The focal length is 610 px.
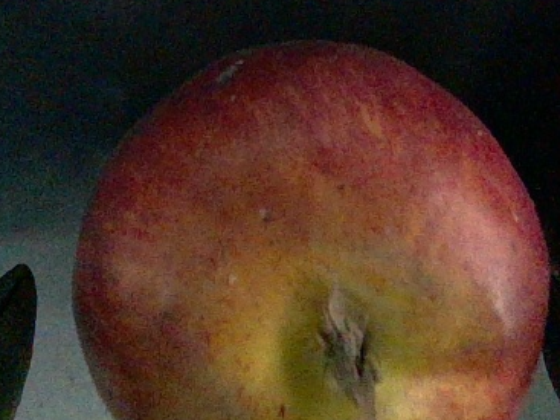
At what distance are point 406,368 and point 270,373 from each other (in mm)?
17

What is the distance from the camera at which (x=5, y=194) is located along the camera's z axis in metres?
0.126

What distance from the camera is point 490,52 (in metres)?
0.144

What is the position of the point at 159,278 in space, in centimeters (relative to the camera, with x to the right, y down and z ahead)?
(-1.5, 0.8, 7.3)

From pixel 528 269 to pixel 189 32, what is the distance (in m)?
0.084

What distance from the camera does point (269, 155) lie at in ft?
0.236

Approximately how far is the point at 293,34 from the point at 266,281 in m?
0.078

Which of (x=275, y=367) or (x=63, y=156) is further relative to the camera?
(x=63, y=156)

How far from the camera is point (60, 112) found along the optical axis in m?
0.126

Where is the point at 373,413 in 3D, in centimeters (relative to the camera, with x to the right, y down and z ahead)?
(1.1, 2.4, 7.5)

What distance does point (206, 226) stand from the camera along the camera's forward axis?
0.236 ft

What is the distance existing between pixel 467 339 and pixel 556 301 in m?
0.027

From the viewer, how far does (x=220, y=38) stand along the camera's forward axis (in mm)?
130

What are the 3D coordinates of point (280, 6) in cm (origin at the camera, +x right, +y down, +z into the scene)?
(0.0, -4.5, 13.2)

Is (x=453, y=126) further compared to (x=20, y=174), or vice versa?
(x=20, y=174)

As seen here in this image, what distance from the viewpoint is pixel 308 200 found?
72 millimetres

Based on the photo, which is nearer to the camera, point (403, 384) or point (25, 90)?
point (403, 384)

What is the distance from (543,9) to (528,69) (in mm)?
15

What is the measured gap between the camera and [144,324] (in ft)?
0.244

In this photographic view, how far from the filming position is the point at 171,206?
0.073 m

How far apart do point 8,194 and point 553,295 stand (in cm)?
10.5
